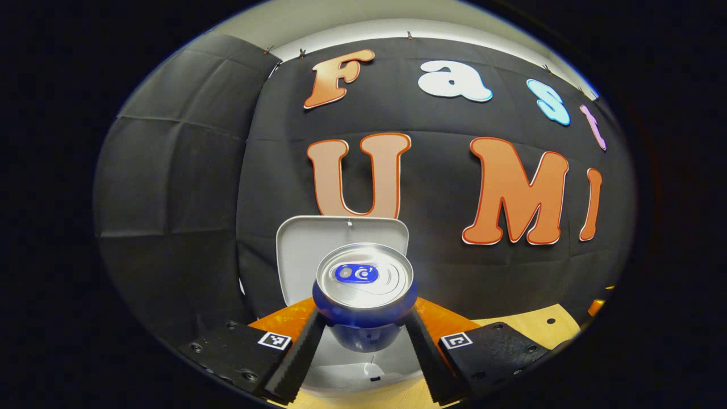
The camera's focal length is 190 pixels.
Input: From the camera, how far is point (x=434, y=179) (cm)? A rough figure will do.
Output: 48
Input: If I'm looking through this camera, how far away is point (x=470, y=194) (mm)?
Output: 450
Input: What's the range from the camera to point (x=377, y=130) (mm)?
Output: 534
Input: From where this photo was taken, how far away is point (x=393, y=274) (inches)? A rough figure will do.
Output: 4
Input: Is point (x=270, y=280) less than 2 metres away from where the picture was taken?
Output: yep
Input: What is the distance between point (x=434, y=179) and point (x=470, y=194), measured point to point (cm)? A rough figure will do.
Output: 12
